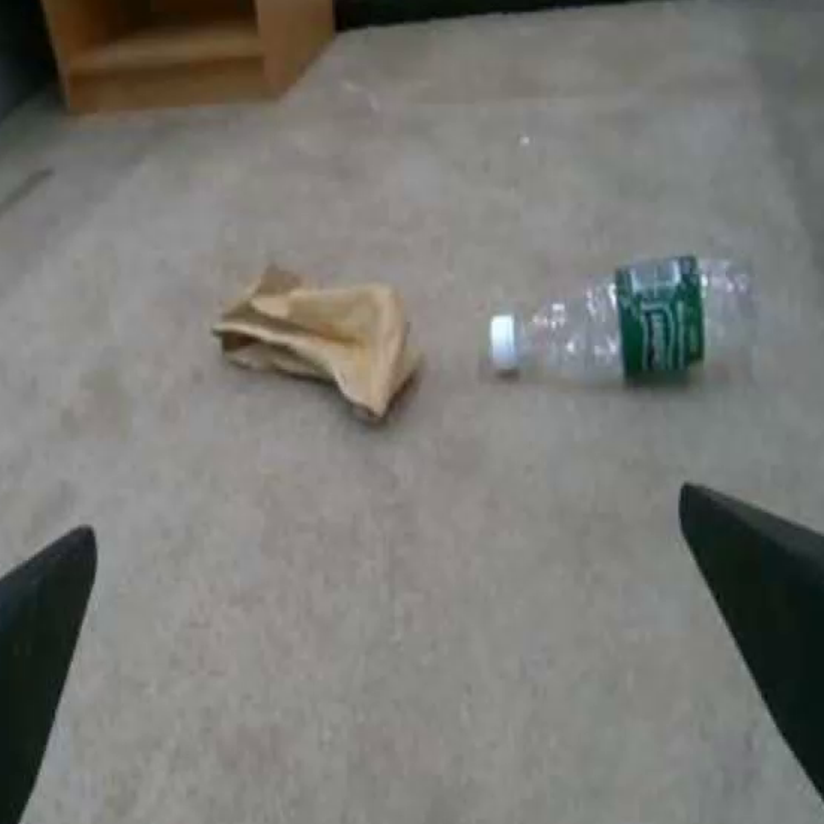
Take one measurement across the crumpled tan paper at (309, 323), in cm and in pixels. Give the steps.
Actual size ≈ 15.5 cm
Opposite edges: (240, 296), (417, 367)
Size in the image = √((417 − 240)² + (367 − 296)²) = 191 px
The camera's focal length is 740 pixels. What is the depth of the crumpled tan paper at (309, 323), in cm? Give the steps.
Depth = focal length × actual size / size in the image = 740 × 15.5 / 191 = 60.1 cm
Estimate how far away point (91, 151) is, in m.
1.12
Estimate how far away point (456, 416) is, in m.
0.54
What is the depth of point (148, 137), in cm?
112.8
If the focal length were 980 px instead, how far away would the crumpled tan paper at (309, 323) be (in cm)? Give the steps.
Depth = focal length × actual size / size in the image = 980 × 15.5 / 191 = 79.5 cm
